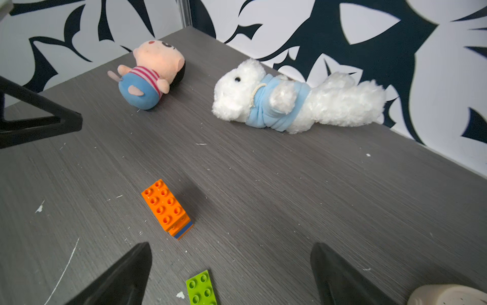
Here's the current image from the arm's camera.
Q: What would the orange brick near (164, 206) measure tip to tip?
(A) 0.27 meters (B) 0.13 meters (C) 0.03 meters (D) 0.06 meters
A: D
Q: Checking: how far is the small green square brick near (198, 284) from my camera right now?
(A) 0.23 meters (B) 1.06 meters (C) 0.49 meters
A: A
